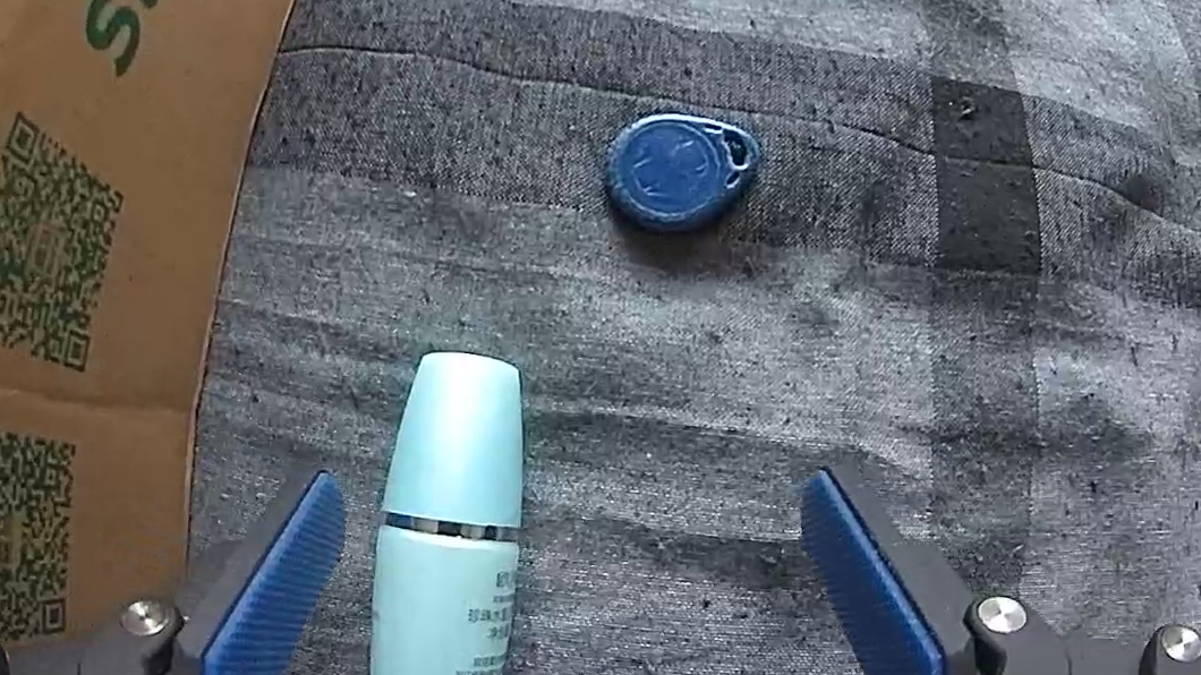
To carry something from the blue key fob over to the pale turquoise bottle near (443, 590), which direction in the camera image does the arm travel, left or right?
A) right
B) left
B) left
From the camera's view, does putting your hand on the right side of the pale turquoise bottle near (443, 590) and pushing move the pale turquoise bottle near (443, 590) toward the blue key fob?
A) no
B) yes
A) no
